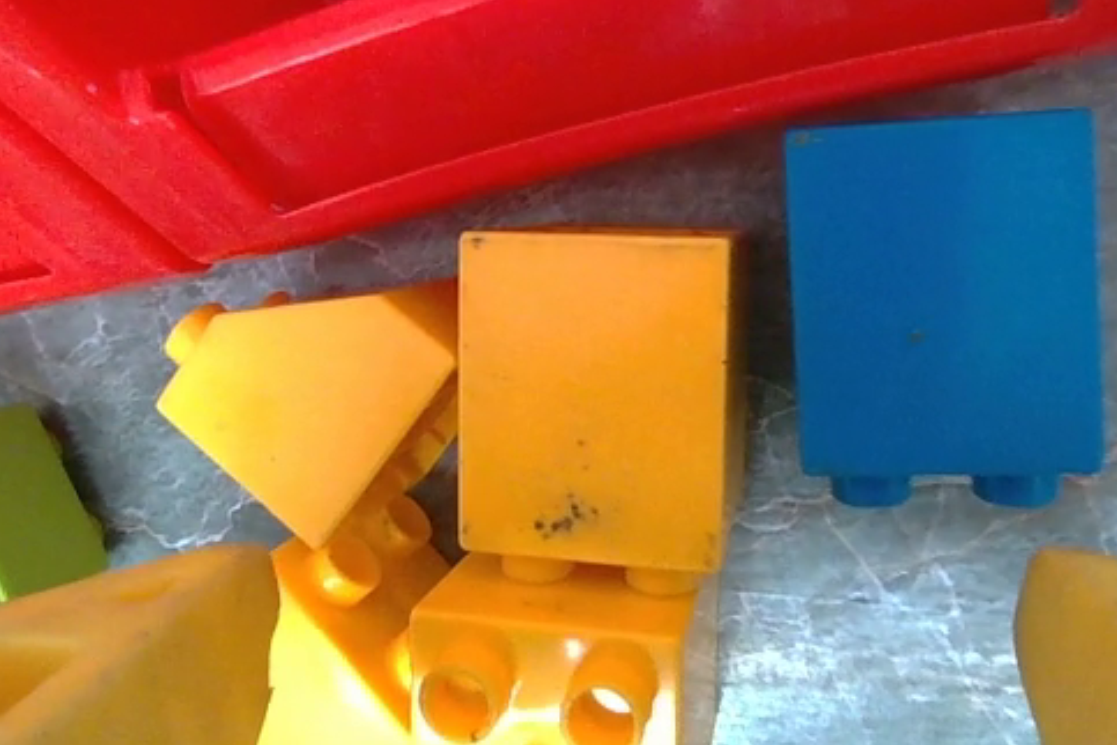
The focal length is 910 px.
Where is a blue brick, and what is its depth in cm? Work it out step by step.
Pixel: (940, 234)
Edges: (938, 120), (951, 472)
Size in the image = √((951 - 938)² + (472 - 120)²) = 352 px
Physical size ≈ 3.7 cm
Depth = focal length × physical size / size in the image = 910 × 3.7 / 352 = 9.6 cm
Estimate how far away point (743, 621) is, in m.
0.13
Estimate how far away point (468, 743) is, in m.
0.10
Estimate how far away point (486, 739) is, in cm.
10.0
